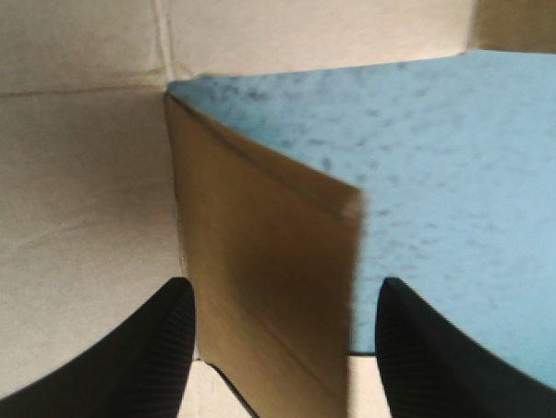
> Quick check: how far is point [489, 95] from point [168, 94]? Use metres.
0.123
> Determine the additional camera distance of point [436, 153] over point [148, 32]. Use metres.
0.053
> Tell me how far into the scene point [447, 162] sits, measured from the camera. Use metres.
0.184
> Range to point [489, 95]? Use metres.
0.178
